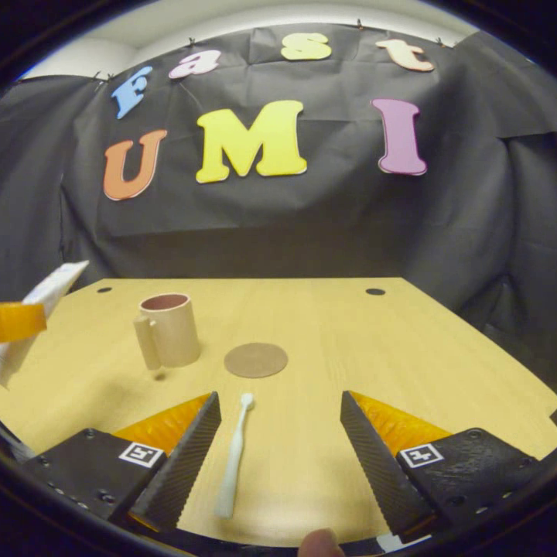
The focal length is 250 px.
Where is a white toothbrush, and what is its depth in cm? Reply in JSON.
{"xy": [246, 397], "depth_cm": 24.9}
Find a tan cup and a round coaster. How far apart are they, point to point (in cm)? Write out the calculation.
Tan cup: at (163, 323), depth: about 28.5 cm
Round coaster: at (256, 360), depth: about 33.3 cm
Offset in the image plane: about 13.1 cm
Depth offset = 33.3 - 28.5 = 4.8 cm
Straight-line distance = sqrt(offset in the image plane^2 + depth offset^2) = sqrt(13.1^2 + 4.8^2) = 14.0 cm
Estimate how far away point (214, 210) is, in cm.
72.6
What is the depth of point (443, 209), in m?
0.63
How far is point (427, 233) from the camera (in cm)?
66.3
